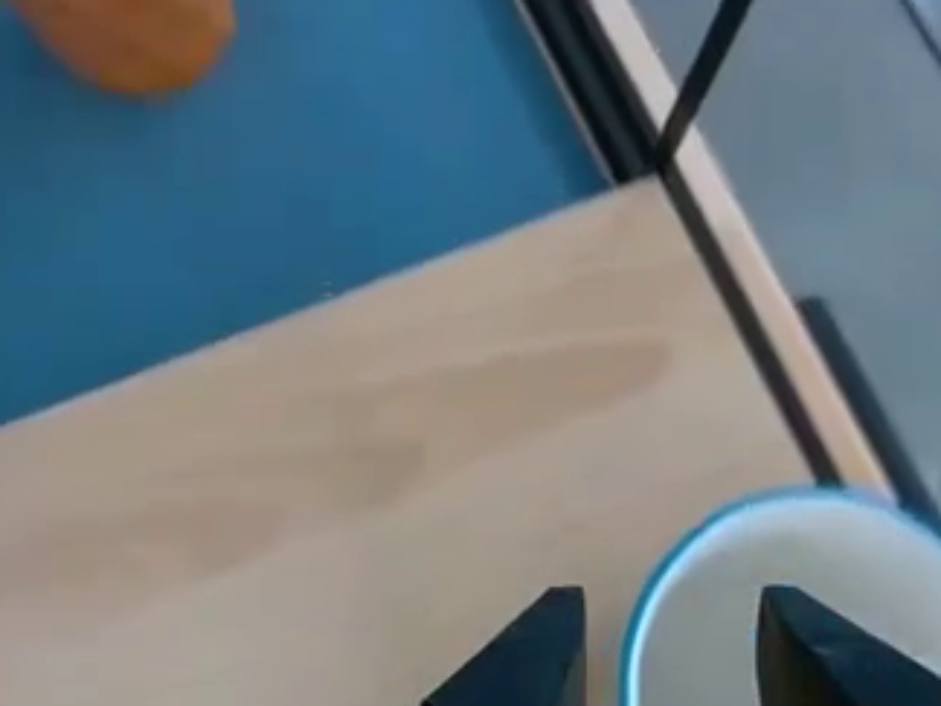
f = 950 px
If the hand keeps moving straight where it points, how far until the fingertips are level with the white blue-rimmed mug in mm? 95
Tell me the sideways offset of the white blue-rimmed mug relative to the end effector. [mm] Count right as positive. 39
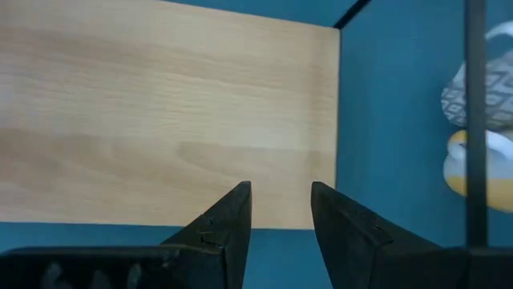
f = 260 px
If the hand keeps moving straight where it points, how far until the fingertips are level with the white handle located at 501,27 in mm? 170
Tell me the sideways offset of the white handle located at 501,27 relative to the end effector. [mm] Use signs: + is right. 217
